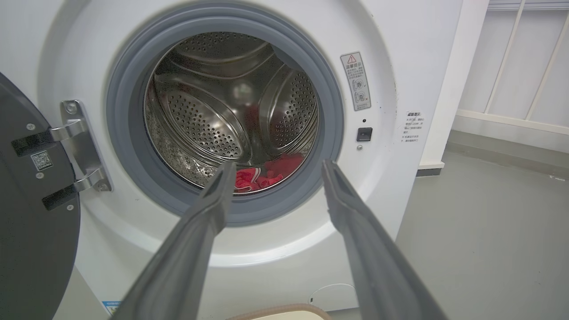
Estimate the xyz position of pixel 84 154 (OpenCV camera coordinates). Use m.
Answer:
(-0.281, 0.003, 0.299)

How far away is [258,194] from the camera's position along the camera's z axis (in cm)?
44.4

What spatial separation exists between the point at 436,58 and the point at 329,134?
171 mm

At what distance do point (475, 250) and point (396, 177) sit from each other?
0.626 metres

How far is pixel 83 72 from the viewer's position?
0.263m

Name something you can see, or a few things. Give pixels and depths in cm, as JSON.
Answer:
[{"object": "clothes", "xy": [269, 176], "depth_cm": 52.0}]

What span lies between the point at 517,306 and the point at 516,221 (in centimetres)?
43.2

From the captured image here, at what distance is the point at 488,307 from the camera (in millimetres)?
524

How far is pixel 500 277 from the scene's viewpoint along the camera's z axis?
596 millimetres

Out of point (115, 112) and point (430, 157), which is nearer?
point (115, 112)

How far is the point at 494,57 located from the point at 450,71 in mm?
704

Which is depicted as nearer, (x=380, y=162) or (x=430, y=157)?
(x=380, y=162)

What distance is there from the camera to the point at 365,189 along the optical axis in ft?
1.211

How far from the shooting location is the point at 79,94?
274 millimetres

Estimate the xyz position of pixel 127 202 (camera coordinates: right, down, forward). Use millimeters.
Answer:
(-253, 80, 348)

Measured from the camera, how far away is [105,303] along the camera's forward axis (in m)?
0.426

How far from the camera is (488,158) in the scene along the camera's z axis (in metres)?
1.267

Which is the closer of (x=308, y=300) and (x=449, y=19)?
(x=449, y=19)
